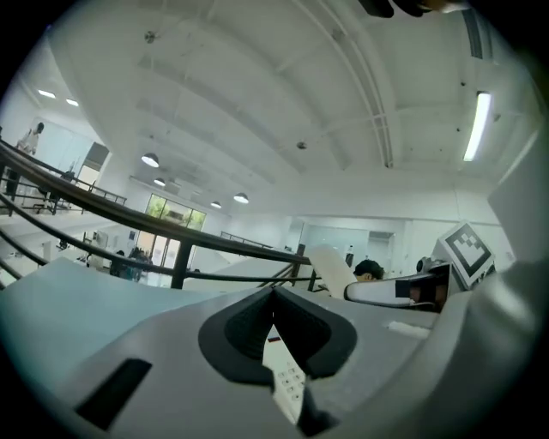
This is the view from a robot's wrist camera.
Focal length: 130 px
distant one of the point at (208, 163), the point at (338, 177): The point at (208, 163).
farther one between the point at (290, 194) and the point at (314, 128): The point at (290, 194).
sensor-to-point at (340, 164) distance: 3.1 m.
